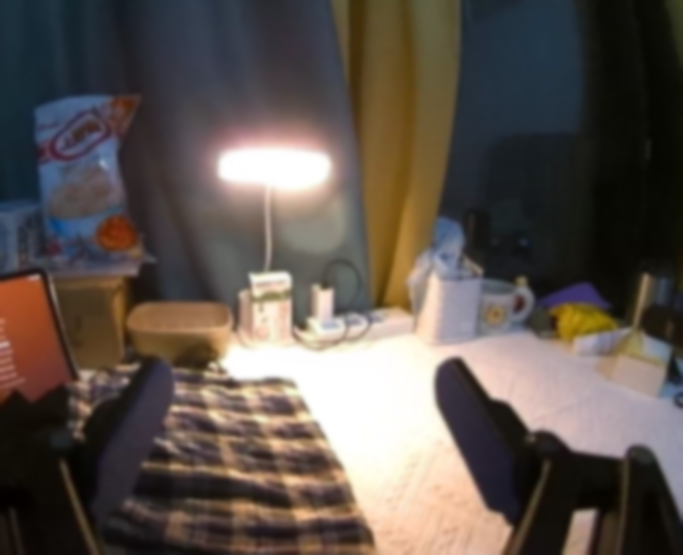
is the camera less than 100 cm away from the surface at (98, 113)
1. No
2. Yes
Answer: 2
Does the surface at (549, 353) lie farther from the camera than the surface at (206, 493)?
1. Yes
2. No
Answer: 1
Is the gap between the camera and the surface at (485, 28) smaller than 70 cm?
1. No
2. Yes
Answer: 1
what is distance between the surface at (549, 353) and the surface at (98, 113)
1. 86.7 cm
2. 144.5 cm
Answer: 1
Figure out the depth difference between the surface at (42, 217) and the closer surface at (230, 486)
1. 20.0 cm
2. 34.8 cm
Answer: 1
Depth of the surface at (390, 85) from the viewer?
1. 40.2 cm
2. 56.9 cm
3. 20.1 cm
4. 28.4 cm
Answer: 2
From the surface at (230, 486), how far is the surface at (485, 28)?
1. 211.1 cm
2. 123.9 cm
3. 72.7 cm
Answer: 2
